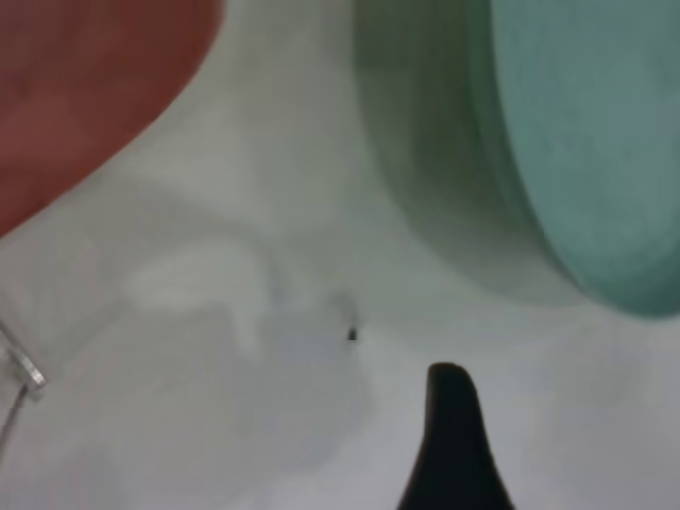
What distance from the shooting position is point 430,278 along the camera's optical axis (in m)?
0.266

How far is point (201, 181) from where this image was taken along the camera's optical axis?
223mm

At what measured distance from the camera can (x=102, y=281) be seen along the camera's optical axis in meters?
0.208

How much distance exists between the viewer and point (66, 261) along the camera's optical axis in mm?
204

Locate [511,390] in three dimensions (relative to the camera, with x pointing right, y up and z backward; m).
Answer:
(0.071, -0.056, -0.284)

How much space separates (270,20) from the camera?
0.234 metres

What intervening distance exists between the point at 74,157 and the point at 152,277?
0.046m

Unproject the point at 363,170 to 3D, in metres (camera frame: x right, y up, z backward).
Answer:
(0.006, 0.036, -0.251)

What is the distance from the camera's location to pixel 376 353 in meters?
0.254

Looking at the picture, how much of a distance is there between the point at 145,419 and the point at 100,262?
53mm

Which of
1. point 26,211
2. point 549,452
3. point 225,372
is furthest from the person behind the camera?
point 549,452

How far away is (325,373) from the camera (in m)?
0.243

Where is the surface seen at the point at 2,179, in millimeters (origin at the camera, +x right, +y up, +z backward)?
(-94, 23, -179)

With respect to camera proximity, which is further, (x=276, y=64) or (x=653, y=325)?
(x=653, y=325)

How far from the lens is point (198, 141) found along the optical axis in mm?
222

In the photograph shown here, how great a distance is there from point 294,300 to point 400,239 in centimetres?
5.1

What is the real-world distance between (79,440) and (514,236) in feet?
0.621

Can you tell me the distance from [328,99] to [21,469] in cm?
16.0

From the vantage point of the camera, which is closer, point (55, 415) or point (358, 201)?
point (55, 415)

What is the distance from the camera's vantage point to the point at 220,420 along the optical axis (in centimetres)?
22.5

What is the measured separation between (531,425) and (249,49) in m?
0.196

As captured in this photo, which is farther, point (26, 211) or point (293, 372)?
point (293, 372)

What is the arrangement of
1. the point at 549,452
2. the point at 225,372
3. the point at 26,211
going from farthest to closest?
1. the point at 549,452
2. the point at 225,372
3. the point at 26,211
